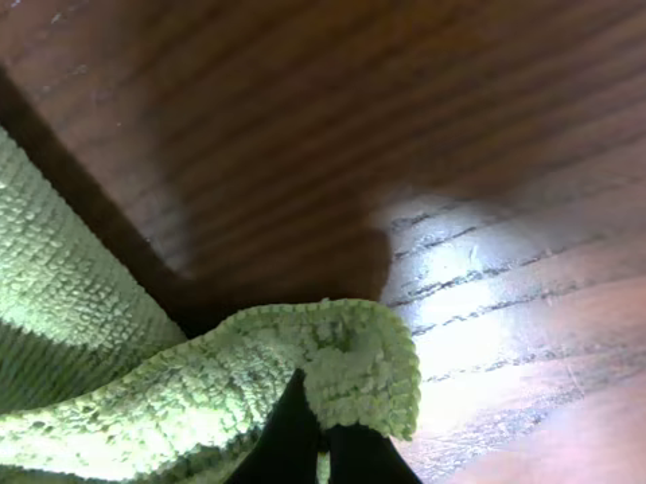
What is the depth value of pixel (193, 217), in cm? Tell me briefly.
It's about 7.8 centimetres away.

Are the camera and pixel (526, 199) separated by more than 20 centimetres? Answer yes or no.
No.

What's the distance from my viewpoint to pixel (490, 192), in cm? Tell me briefly.
7.1 centimetres or so.

